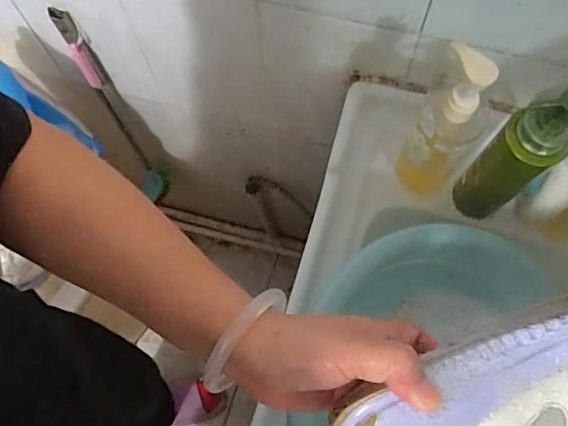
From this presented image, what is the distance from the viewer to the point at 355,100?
0.644m

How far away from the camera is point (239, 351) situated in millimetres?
281

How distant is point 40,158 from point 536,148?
0.405m

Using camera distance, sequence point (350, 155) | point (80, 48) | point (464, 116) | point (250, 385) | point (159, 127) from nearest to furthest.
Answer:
point (250, 385) → point (464, 116) → point (350, 155) → point (80, 48) → point (159, 127)

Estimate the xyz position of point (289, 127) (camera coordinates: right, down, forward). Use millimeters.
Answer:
(10, -145, 807)

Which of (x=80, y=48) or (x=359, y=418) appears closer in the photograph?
(x=359, y=418)

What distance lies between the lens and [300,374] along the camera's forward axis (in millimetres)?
270

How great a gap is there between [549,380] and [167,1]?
1.979ft

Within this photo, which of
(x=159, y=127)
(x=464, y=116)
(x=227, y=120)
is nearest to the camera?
(x=464, y=116)

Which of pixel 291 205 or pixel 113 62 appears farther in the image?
pixel 291 205

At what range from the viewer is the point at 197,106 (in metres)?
0.851

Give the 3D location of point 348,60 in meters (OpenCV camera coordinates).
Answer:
(0.084, -0.199, 0.623)

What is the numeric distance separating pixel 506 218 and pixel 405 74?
22.2 cm

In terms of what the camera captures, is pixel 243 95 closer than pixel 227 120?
Yes

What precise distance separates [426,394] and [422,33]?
0.433 m

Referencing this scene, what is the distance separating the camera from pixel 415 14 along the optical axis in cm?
52.5

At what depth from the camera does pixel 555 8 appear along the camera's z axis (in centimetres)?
46.5

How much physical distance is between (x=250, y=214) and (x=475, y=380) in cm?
91.4

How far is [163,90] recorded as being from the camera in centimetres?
84.0

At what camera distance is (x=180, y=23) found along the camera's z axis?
664mm

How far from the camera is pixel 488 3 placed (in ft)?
1.585

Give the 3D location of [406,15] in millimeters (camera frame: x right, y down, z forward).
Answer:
(136, -219, 530)

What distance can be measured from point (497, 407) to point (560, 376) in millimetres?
38
